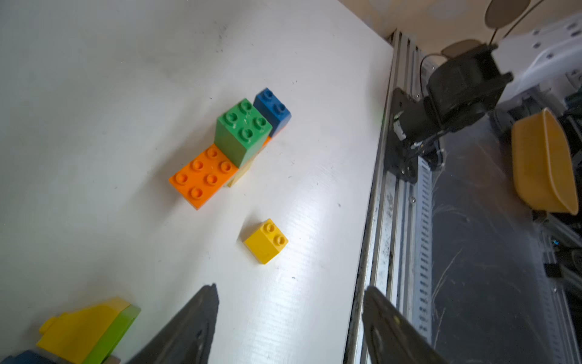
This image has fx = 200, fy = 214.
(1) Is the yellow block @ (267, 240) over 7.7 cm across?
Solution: Nope
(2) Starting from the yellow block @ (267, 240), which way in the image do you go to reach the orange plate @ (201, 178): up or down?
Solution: Up
